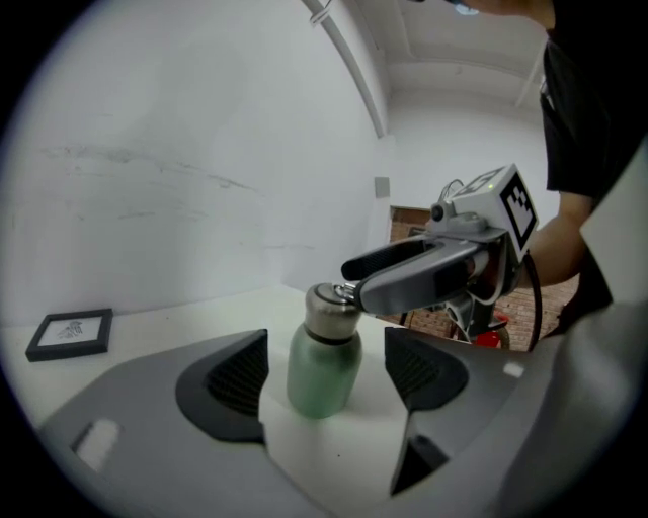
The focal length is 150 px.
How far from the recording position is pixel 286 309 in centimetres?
35.7

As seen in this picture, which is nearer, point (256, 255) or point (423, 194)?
point (256, 255)

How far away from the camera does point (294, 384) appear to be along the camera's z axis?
11.9 centimetres

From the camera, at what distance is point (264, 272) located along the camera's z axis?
45.1 centimetres

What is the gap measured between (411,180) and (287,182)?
4.507 ft

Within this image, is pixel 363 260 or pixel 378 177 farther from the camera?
pixel 378 177

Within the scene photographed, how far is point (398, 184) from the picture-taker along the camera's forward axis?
1.349 metres

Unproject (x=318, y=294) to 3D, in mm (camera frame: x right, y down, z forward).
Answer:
(-5, 28, 112)

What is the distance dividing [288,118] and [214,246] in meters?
0.452

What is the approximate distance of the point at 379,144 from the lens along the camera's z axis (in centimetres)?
129.0

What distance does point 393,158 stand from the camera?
1.249m

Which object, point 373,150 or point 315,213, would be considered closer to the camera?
point 315,213

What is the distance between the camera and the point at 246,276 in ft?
1.296

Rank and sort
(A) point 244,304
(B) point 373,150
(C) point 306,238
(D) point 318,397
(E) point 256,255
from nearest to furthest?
(D) point 318,397, (A) point 244,304, (E) point 256,255, (C) point 306,238, (B) point 373,150

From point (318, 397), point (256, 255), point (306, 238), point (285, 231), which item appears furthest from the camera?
point (306, 238)

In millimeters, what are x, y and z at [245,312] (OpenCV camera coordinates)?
(-175, 120, 302)

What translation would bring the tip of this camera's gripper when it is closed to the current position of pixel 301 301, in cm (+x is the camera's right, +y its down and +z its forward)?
(-7.6, 7.0, 30.1)

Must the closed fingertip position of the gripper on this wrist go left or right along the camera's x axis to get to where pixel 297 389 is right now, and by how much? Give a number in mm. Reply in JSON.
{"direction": "left", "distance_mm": 35}

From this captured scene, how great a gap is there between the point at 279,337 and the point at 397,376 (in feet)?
0.766

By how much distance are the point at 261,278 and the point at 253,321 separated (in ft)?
0.602

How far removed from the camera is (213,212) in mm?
287

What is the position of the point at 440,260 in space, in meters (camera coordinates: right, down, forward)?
(0.071, 0.002, 0.081)

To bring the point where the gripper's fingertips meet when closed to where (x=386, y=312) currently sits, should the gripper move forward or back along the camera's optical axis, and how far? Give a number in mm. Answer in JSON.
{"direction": "back", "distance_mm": 21}

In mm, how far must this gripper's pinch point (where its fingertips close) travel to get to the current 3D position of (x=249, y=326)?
226

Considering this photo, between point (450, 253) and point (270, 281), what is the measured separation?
1.574 ft

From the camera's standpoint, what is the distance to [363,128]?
930mm

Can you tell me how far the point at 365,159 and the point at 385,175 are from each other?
356mm
